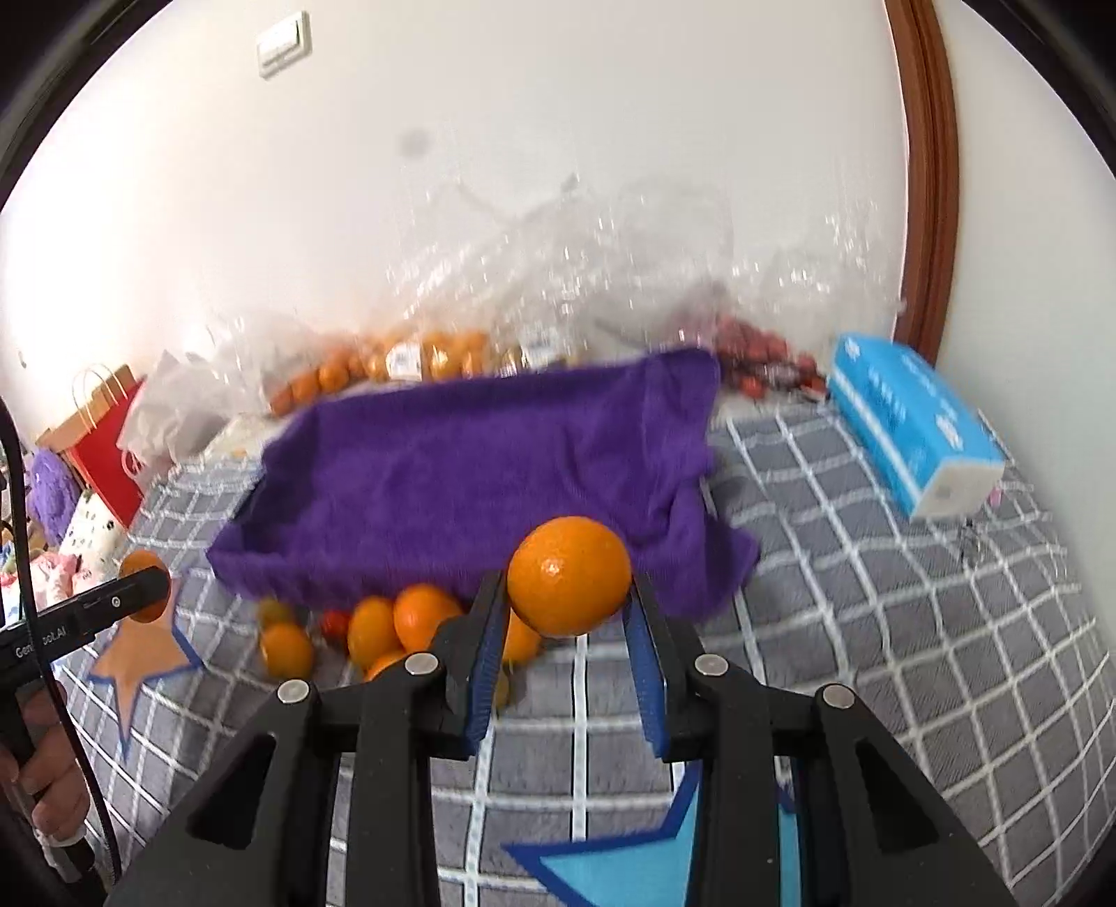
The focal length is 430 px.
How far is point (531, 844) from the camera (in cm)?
12.6
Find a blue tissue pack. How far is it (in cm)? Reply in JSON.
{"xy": [893, 401], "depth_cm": 23.1}
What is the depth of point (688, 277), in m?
0.312
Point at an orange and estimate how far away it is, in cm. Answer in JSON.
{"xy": [571, 571], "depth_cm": 10.2}
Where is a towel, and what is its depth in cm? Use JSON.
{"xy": [377, 492], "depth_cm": 31.0}
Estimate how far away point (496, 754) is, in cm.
16.2
